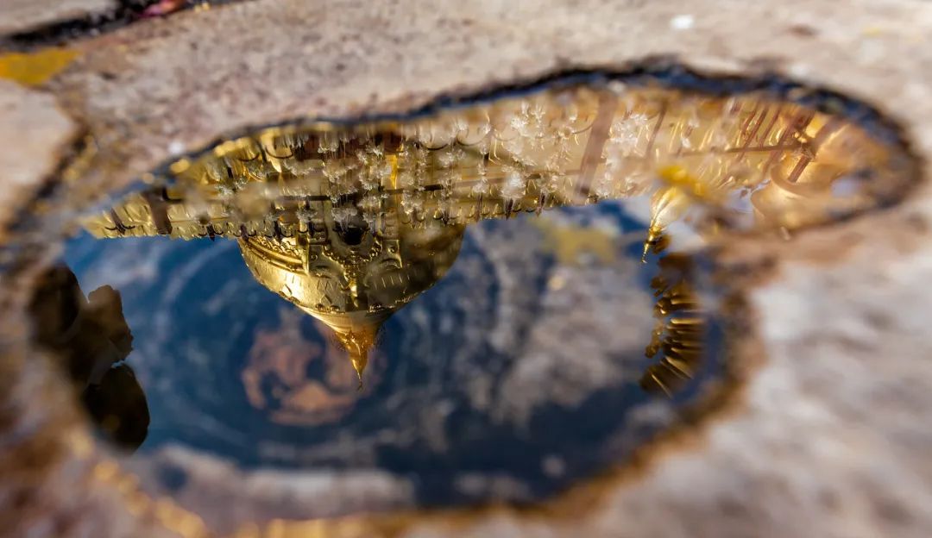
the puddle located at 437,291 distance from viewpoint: 27.3 centimeters
